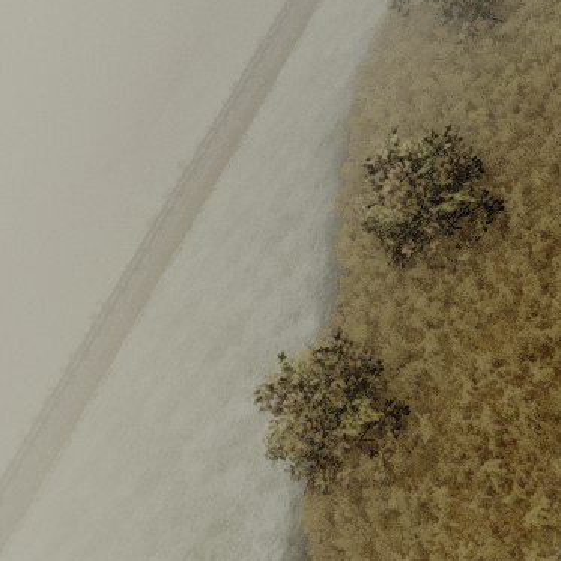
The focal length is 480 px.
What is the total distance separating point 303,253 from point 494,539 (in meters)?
11.6

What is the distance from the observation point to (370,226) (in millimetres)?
11916

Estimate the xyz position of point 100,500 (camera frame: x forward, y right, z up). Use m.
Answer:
(22.13, -7.42, -9.04)

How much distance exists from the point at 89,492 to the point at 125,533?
5.05 meters

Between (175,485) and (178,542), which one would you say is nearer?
(178,542)

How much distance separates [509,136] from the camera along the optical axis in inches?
472

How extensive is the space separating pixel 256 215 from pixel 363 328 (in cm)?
1179

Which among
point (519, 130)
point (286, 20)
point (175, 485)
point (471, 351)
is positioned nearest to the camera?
point (471, 351)

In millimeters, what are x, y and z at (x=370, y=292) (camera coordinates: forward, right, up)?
(13628, 2613, -289)

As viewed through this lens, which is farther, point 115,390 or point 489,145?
point 115,390

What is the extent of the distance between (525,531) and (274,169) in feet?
63.4

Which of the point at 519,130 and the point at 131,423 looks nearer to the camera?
the point at 519,130

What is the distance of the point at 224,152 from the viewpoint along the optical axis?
30609 mm

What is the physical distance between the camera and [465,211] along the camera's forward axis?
1100 cm

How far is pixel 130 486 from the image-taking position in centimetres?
2058

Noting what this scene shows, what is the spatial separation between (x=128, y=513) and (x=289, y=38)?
28996 mm

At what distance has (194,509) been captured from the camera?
1640 cm

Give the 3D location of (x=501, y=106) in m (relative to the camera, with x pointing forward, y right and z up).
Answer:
(12.50, 6.19, 4.89)

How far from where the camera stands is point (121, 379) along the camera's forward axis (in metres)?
27.0

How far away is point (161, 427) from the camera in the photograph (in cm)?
2083

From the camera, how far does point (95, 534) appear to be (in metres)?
21.0

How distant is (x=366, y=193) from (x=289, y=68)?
18.3m

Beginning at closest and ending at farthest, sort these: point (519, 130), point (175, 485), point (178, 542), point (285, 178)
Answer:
point (519, 130), point (178, 542), point (175, 485), point (285, 178)
